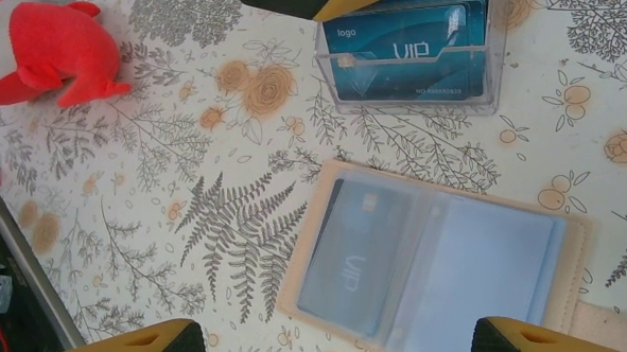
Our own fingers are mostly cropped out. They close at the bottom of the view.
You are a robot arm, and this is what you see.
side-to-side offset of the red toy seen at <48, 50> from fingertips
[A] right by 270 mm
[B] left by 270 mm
[B]
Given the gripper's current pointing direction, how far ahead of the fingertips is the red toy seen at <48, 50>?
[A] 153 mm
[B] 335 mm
[B]
